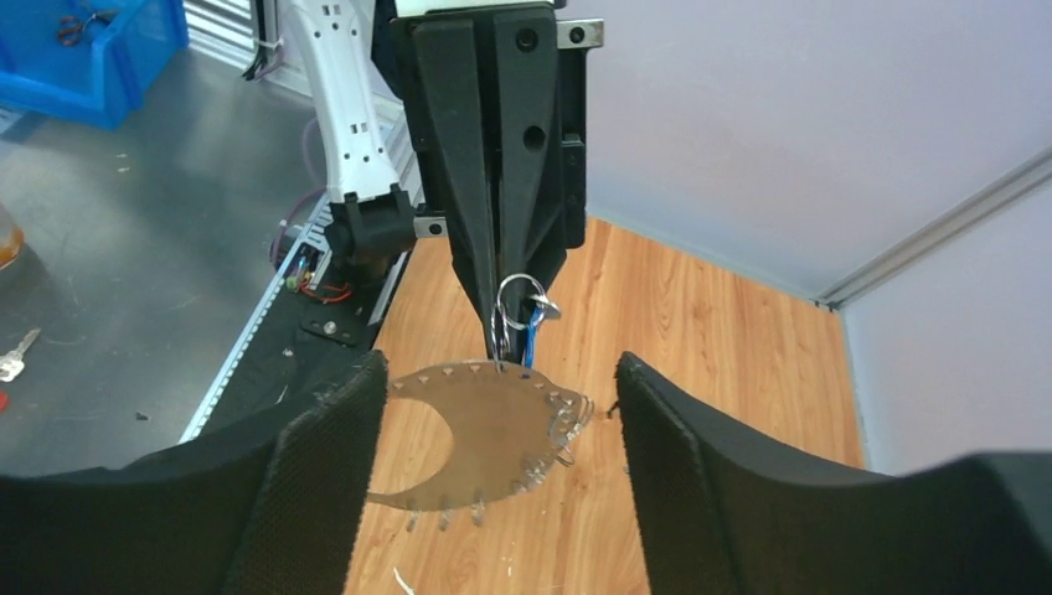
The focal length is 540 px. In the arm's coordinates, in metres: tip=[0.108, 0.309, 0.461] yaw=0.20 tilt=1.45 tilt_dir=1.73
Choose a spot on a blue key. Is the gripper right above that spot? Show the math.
Blue key: at (534, 329)
Where the gripper would land: (462, 409)
Error right in the image ≈ 0.020 m
Error up in the image ≈ 0.029 m
Image right, in the arm's axes = (cos(yaw), sin(yaw)) = (cos(0.20), sin(0.20)) = (0.980, 0.199)
Image up, in the arm's axes = (-sin(yaw), cos(yaw)) = (-0.199, 0.980)
Move = error right × image right + error up × image up = 0.020 × (0.980, 0.199) + 0.029 × (-0.199, 0.980) = (0.014, 0.032) m
New position = tip + move = (0.108, 0.309) + (0.014, 0.032) = (0.122, 0.341) m
Length of the move = √(0.014² + 0.032²) = 0.035 m
Lined up (within 0.02 m)? 0.035 ≥ 0.02, so no
